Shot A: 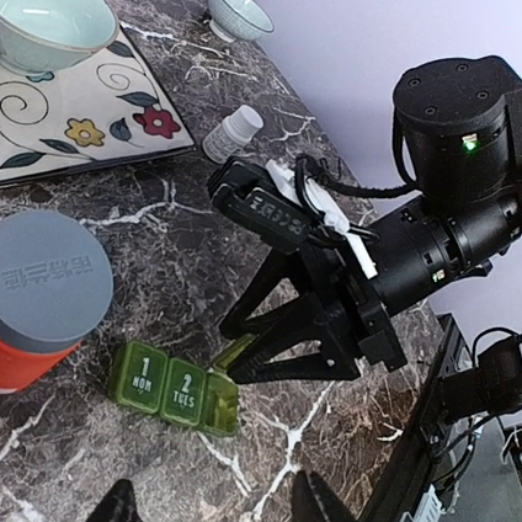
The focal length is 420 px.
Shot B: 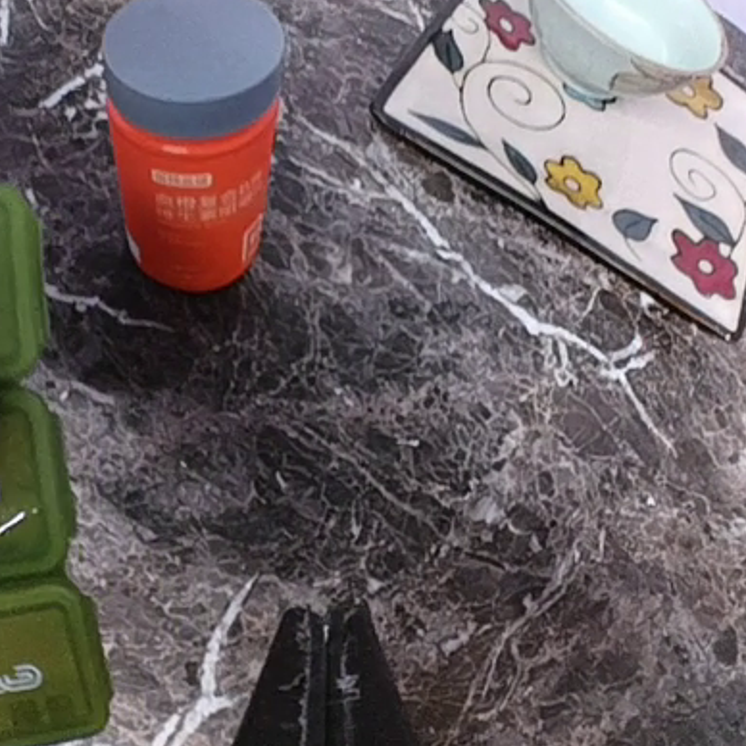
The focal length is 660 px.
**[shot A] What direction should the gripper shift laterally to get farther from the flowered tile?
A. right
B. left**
A

